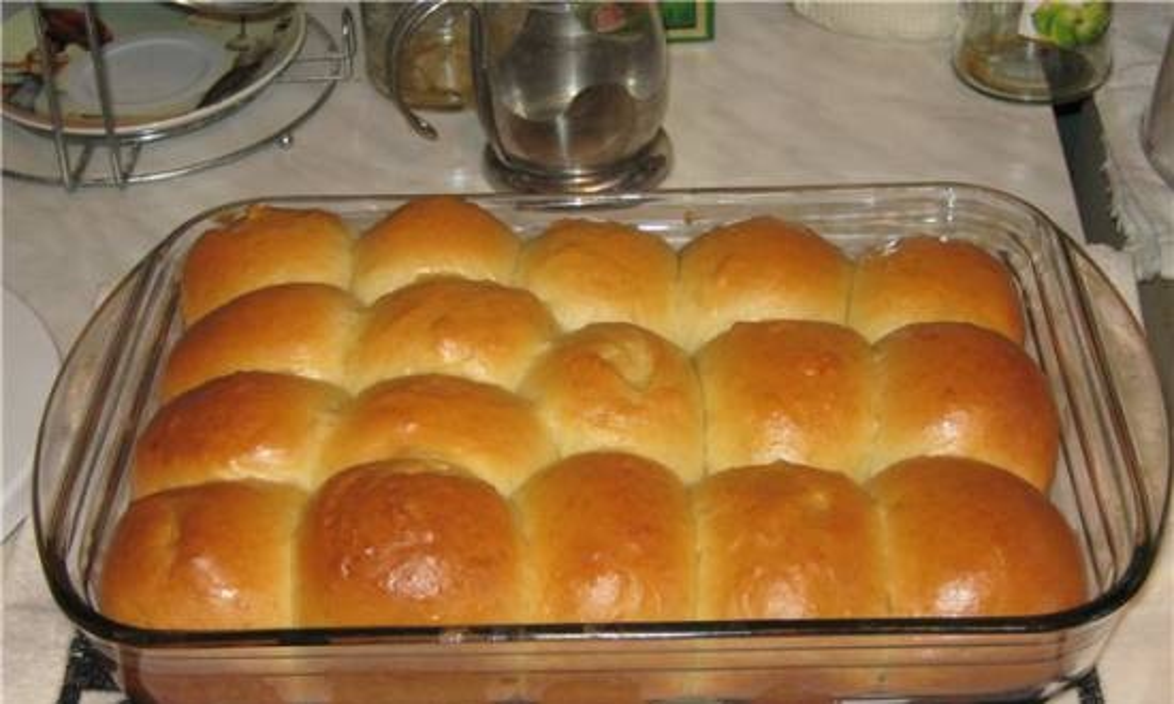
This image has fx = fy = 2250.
The golden brown bread roll near (442,429) lies at roughly 77cm from the camera.
The camera is separated from the batch of dinner rolls by 78cm.
In this image, the depth of pixel (763,299) is roughly 84cm.
The real-world distance between the batch of dinner rolls near (585,427) and the golden brown bread roll near (442,429) is approximately 5cm.
Of the two, pixel (440,86) and pixel (466,340), the farther is pixel (440,86).
The distance from the camera to pixel (812,201) is 90cm.
Pixel (440,86) and pixel (763,299) sit about 31cm from each other.
Taking depth into account, pixel (466,340) and pixel (812,201) are 17cm apart.
